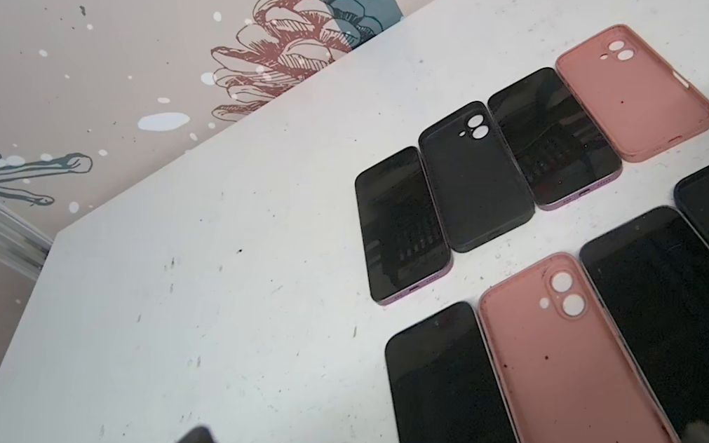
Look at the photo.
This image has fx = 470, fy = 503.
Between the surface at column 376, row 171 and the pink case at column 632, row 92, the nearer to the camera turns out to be the pink case at column 632, row 92.
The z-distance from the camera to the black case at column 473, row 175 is 40 centimetres.
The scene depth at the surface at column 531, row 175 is 36 centimetres.
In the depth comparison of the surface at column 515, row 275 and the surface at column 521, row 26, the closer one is the surface at column 515, row 275.
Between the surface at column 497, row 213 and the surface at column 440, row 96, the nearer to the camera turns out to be the surface at column 497, row 213.
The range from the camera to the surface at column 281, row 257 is 48 centimetres.
